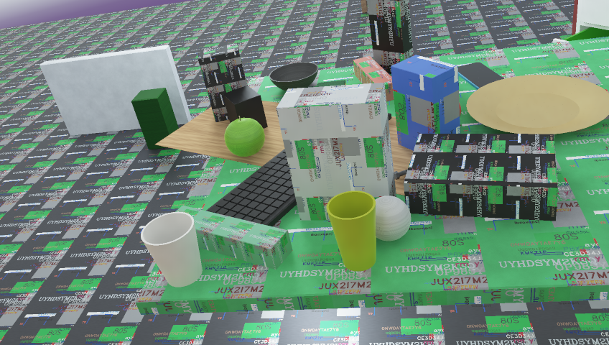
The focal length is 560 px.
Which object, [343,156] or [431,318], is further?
[431,318]

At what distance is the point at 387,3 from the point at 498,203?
632 millimetres

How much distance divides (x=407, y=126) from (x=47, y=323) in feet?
4.85

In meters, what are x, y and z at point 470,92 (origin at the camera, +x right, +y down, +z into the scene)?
(0.359, -0.173, 1.210)

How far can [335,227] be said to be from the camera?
2.480ft

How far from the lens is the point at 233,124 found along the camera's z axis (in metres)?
1.10

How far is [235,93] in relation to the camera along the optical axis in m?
1.23

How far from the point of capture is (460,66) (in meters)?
1.32

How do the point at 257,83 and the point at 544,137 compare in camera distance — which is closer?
the point at 544,137

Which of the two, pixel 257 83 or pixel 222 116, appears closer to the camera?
pixel 222 116

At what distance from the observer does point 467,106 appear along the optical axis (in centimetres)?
111.2

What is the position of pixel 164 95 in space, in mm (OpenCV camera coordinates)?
(-698, -386, 2800)

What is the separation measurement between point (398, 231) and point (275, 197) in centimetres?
24.5

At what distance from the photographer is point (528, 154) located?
858mm

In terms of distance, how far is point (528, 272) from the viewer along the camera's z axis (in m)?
0.73

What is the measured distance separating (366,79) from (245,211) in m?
0.52

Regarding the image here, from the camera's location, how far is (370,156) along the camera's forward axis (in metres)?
0.82
